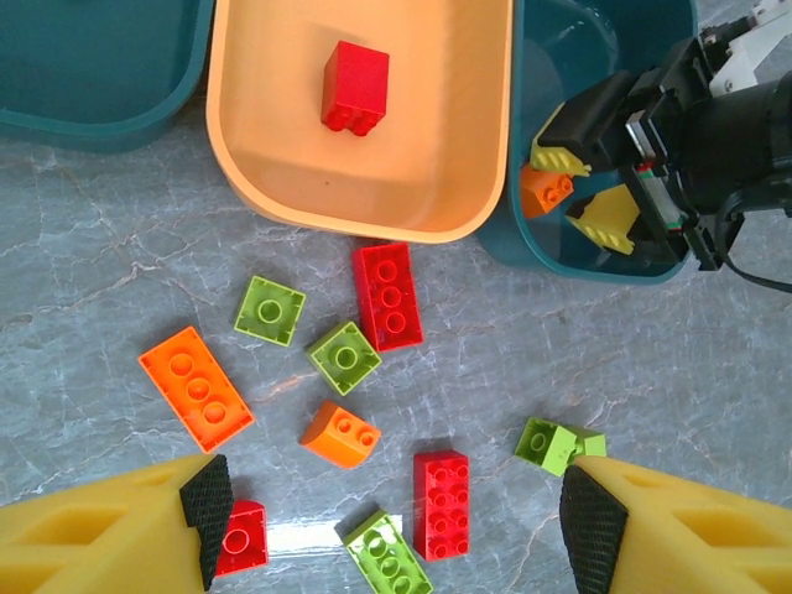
The light orange tray at column 422, row 180 vs. the olive green lego at column 270, row 308: which is closer to the gripper fingertips?
Answer:
The olive green lego
To widen the gripper's gap from the red block at column 355, row 68, is a move to the left or to the right needed?
Answer:
Right
In the image, should the light orange tray at column 422, row 180 move up or down to reach the red block at column 355, row 68?
Answer:
Up
Would the gripper's fingertips be past the red block at column 355, row 68 after a 200 millimetres push forward?
Answer:
No
